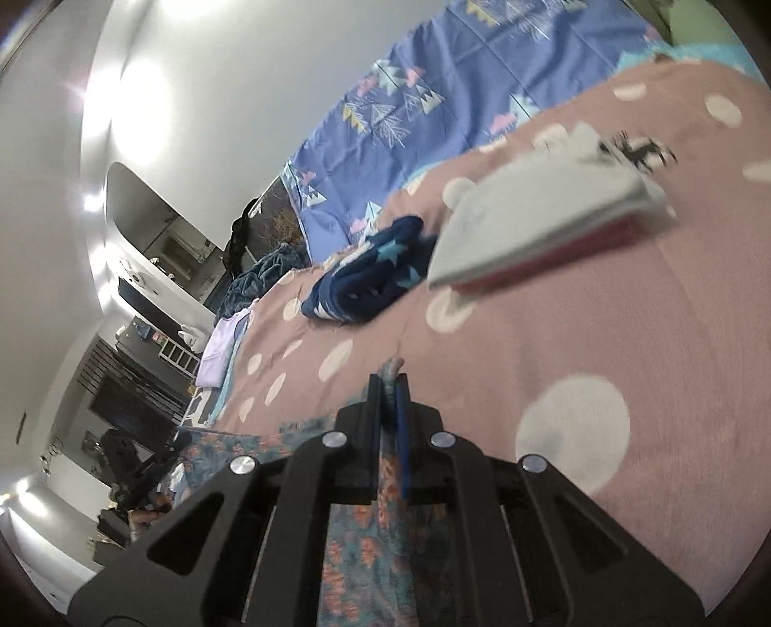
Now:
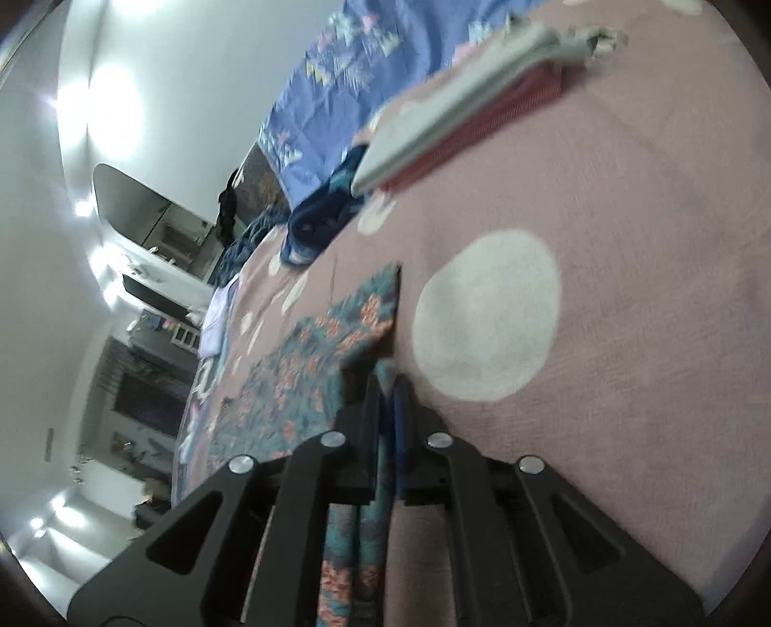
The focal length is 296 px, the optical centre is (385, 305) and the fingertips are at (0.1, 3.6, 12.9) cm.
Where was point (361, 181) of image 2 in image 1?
[440, 279]
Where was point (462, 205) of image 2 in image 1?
[553, 340]
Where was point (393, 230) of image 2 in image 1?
[473, 340]
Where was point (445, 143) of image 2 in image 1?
[530, 265]
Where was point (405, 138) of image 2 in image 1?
[491, 250]
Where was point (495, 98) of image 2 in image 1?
[585, 236]
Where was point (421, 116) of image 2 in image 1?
[505, 228]
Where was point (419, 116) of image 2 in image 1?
[503, 227]
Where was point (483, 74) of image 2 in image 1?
[578, 212]
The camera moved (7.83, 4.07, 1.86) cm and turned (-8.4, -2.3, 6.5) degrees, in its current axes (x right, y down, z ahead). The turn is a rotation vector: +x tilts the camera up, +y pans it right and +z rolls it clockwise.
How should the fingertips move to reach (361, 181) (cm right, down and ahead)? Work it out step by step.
In image 1: (440, 279)
Lens distortion: small
Corrected for the turn = (440, 279) rotated by (8.4, 2.3, -6.5) degrees = (448, 227)
Shift in x = 448 - 361 = 87 px
Pixels from centre = 448 - 385 = 63 px
Depth = (focal length * move right - pixels from centre * move ahead) / shift = (296 * 7.83 - 63 * 1.86) / 87 = (2317.68 - 117.18) / 87 = 2200.5 / 87 = 25.3 cm
Right of the camera ~ -2.3 cm
Down from the camera ~ -11.3 cm
Offset = (right, down, depth) - fingertips = (-2.3, -11.3, 25.3) - (0.1, 3.6, 12.9) = (-2.4, -14.9, 12.4) cm
Between the fingers? no
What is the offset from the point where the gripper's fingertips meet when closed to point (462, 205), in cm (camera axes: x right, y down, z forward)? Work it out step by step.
In image 1: (553, 340)
Lens distortion: too large to triangulate
Depth ~ 15.9 cm
Right of the camera ~ 4.4 cm
Down from the camera ~ -5.7 cm
Offset = (right, down, depth) - fingertips = (4.4, -5.7, 15.9) - (0.1, 3.6, 12.9) = (4.3, -9.3, 3.0) cm
Between the fingers? no
